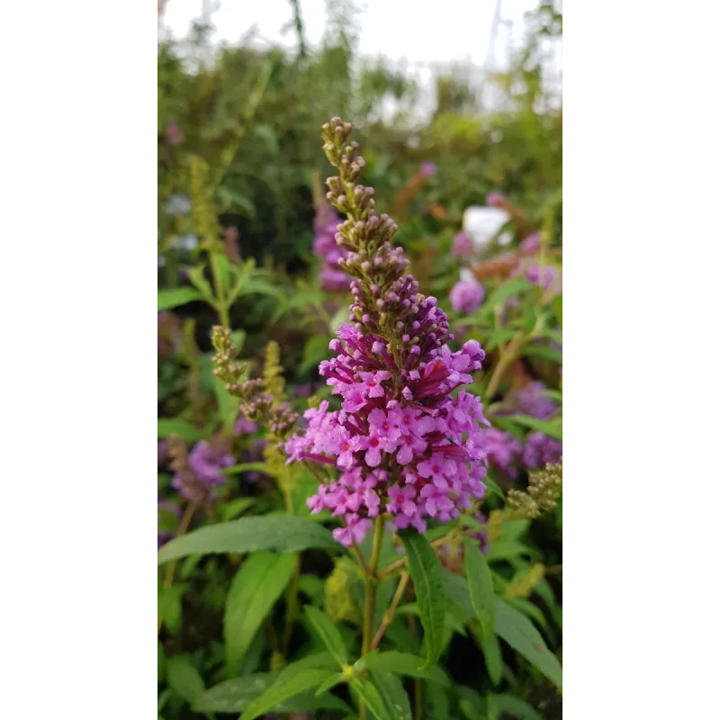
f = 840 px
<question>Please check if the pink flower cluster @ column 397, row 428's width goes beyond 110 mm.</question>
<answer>no</answer>
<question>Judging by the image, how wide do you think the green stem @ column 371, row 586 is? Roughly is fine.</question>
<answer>4 mm</answer>
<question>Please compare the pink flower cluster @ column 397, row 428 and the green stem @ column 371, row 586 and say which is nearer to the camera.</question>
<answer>the pink flower cluster</answer>
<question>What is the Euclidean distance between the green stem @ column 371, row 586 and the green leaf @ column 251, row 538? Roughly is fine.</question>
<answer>47 mm</answer>
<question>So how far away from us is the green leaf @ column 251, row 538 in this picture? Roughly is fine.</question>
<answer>304 mm</answer>
